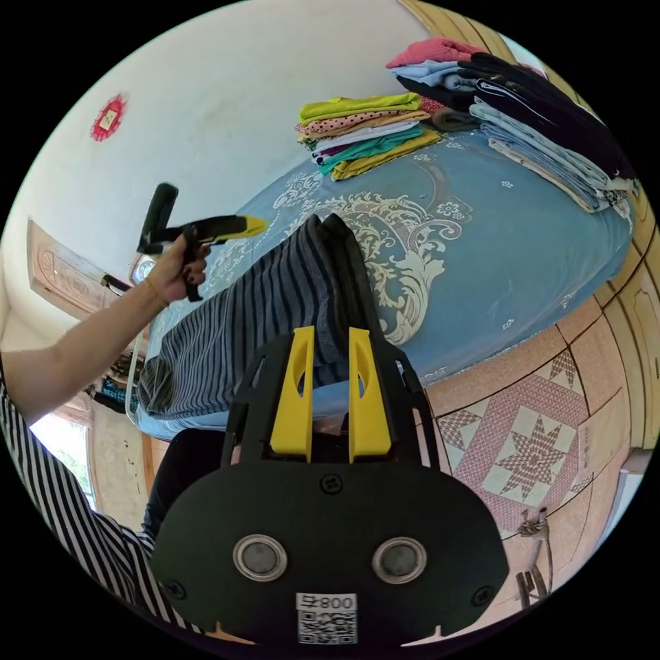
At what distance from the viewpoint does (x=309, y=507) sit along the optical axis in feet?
0.13

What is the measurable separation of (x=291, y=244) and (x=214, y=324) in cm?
31.8

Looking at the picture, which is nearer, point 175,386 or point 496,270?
point 496,270

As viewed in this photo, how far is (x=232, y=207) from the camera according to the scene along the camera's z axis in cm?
91.3

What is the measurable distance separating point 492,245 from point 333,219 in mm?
299

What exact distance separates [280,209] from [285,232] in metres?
0.20

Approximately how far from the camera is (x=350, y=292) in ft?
0.99

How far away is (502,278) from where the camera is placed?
0.720 ft

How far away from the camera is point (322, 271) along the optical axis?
332 mm

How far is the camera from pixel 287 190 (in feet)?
2.23

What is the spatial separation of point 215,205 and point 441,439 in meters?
1.71

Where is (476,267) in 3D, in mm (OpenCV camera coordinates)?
(221, -105, 240)

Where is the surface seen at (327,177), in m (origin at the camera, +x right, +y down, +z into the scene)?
(-0.021, -0.577, 0.567)

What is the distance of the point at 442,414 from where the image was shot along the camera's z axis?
2.445ft

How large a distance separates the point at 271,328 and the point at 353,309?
0.17 metres

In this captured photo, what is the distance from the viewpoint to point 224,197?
851 mm

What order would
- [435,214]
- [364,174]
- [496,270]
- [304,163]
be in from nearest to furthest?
[496,270], [435,214], [364,174], [304,163]

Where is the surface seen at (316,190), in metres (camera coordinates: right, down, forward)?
(-0.057, -0.495, 0.555)

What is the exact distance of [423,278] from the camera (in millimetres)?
276

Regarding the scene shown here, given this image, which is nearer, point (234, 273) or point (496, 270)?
point (496, 270)

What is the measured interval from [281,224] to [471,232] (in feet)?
1.78

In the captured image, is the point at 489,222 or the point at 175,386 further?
the point at 175,386

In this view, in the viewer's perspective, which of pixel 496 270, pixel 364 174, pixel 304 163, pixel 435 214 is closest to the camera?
pixel 496 270
